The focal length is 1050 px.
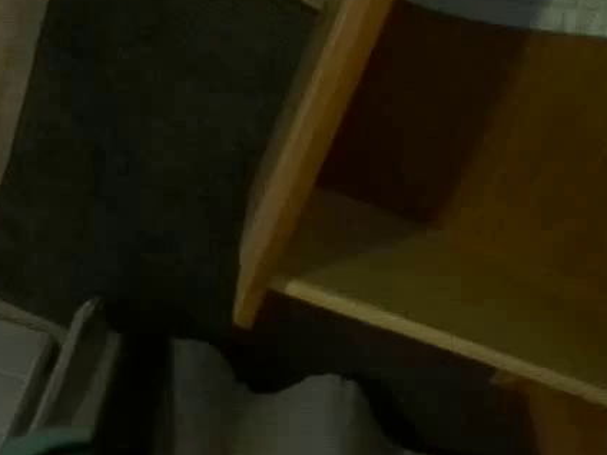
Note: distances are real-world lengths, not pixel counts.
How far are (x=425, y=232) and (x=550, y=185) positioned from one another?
85 millimetres

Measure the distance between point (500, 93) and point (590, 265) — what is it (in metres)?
0.143

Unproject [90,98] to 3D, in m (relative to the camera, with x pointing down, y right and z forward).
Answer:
(-0.179, -0.295, 1.442)

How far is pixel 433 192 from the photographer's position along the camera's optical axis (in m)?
0.698

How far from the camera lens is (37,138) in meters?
1.483

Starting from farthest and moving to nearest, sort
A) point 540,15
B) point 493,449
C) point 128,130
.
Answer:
point 493,449
point 128,130
point 540,15

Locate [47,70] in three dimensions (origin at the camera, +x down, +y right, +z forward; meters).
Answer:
(-0.215, -0.351, 1.427)

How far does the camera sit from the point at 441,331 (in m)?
0.615

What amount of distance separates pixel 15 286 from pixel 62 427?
0.382 metres

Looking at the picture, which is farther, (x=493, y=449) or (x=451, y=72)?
(x=493, y=449)

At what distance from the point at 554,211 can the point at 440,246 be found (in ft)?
0.266

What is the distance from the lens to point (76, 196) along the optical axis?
5.018ft

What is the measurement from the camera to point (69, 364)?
1388mm

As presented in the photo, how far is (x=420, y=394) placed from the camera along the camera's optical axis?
5.305ft

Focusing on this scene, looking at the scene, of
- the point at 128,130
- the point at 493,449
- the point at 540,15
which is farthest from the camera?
the point at 493,449

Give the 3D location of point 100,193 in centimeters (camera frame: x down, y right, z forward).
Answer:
(-4.9, -29.7, 152.2)

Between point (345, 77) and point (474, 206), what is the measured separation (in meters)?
0.196

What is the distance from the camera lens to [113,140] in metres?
1.474

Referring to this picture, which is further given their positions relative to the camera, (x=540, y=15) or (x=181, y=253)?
(x=181, y=253)

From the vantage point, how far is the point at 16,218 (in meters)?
1.560

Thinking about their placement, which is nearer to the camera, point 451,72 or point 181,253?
point 451,72

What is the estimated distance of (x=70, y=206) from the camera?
1.539m

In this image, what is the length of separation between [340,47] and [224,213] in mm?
991
